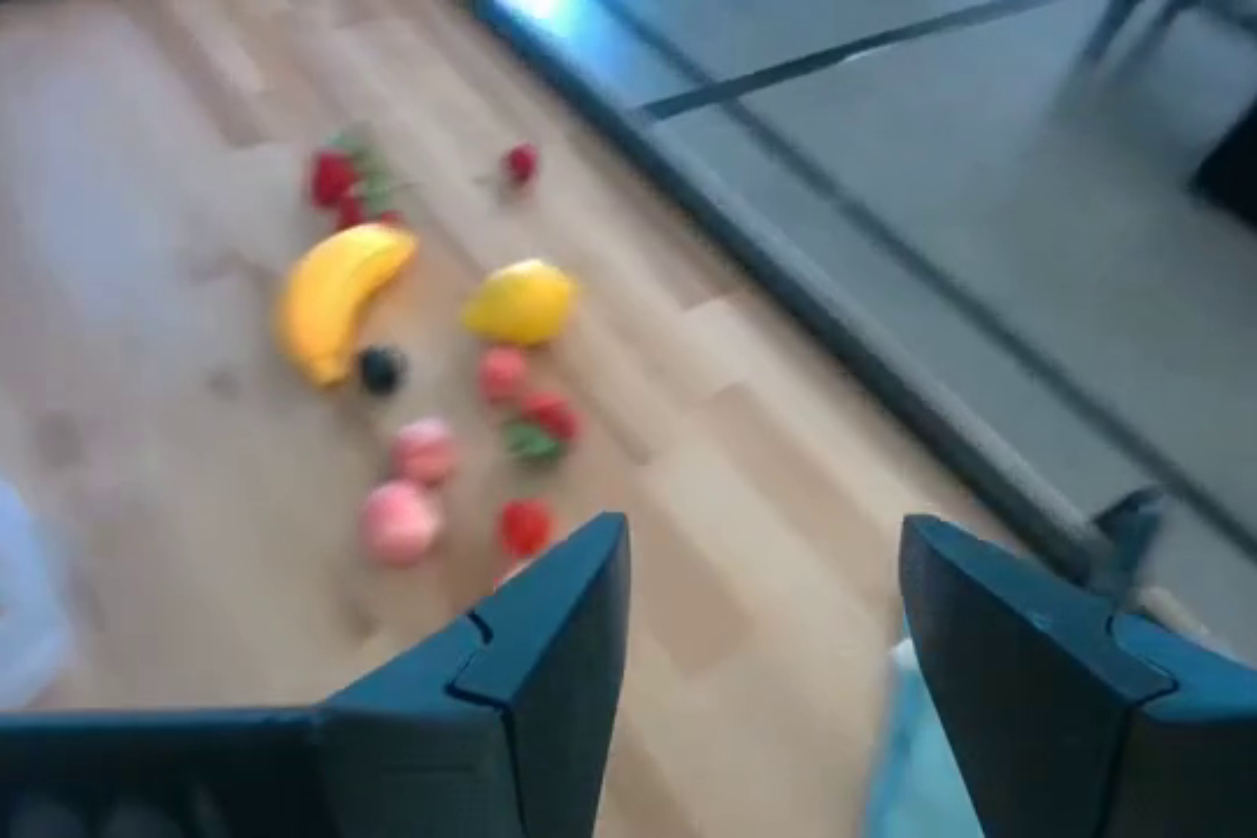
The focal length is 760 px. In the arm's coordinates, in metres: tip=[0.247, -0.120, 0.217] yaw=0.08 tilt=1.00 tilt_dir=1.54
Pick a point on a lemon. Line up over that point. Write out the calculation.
Lemon: at (520, 299)
Going straight down, the gripper lands at: (646, 810)
Offset right in the picture: about -0.079 m
Offset up in the picture: about 0.226 m
Picture right, in the arm's axes = (cos(yaw), sin(yaw)) = (cos(0.08), sin(0.08)) = (0.997, 0.080)
Picture up, in the arm's axes = (-sin(yaw), cos(yaw)) = (-0.080, 0.997)
Move = offset right * picture right + offset up * picture up = -0.079 * (0.997, 0.080) + 0.226 * (-0.080, 0.997) = (-0.097, 0.219) m
Target = tip + move = (0.247, -0.120) + (-0.097, 0.219) = (0.150, 0.099) m
Length of the move = sqrt((-0.097)^2 + 0.219^2) = 0.240 m
Lined up already (within 0.02 m)? 0.240 >= 0.02, so no
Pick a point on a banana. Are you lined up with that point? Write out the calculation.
Banana: at (341, 292)
Going straight down, the gripper lands at: (646, 810)
Offset right in the picture: about -0.167 m
Offset up in the picture: about 0.223 m
Picture right, in the arm's axes = (cos(yaw), sin(yaw)) = (cos(0.08), sin(0.08)) = (0.997, 0.080)
Picture up, in the arm's axes = (-sin(yaw), cos(yaw)) = (-0.080, 0.997)
Move = offset right * picture right + offset up * picture up = -0.167 * (0.997, 0.080) + 0.223 * (-0.080, 0.997) = (-0.184, 0.209) m
Target = tip + move = (0.247, -0.120) + (-0.184, 0.209) = (0.063, 0.089) m
Length of the move = sqrt((-0.184)^2 + 0.209^2) = 0.278 m
Lined up (within 0.02 m)? 0.278 >= 0.02, so no
